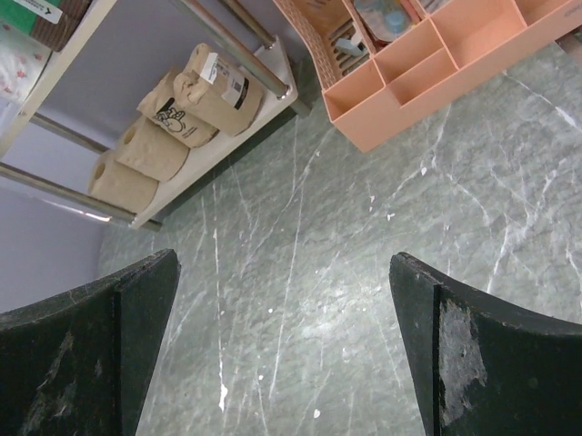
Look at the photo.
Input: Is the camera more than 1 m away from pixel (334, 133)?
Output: no
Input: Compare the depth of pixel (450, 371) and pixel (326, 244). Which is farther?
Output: pixel (326, 244)
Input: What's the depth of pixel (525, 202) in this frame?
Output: roughly 0.378 m
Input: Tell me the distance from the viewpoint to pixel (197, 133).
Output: roughly 0.692 m
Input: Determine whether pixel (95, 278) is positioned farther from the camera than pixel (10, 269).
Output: yes
